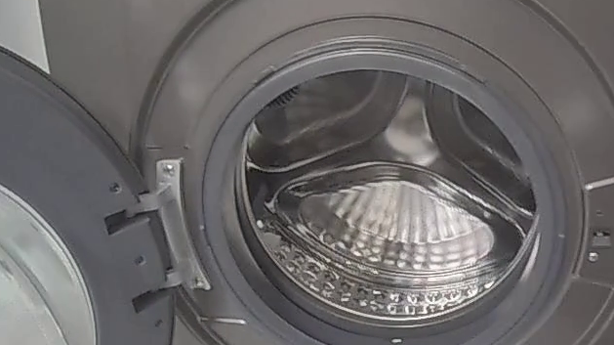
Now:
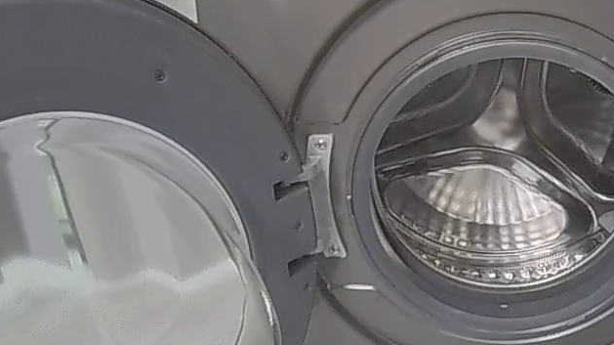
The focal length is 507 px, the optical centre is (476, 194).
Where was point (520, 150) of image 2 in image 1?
[436, 165]
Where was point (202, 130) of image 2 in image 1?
[17, 165]
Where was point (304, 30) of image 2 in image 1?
[139, 50]
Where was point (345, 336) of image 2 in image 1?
out of view
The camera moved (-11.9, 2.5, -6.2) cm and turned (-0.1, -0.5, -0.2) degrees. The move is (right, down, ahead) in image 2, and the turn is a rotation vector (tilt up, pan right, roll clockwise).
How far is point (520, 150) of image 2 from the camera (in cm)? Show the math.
Same point in image 1: (436, 165)
Lens distortion: small
Corrected for the turn = (436, 165) rotated by (0.1, 0.5, 0.2) degrees = (441, 164)
Parallax in x = 441 - 520 = -79 px
Pixels from centre = 441 - 476 = -35 px
Depth = (focal length * move right - pixels from centre * move ahead) / parallax = (507 * (-11.9) - (-35) * (-6.2)) / (-79) = (-6033.3 - 217) / (-79) = -6250.3 / (-79) = 79.1 cm
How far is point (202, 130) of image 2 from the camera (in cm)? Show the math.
Same point in image 1: (17, 165)
Lens distortion: too large to triangulate
Depth by eye ~ 34.7 cm
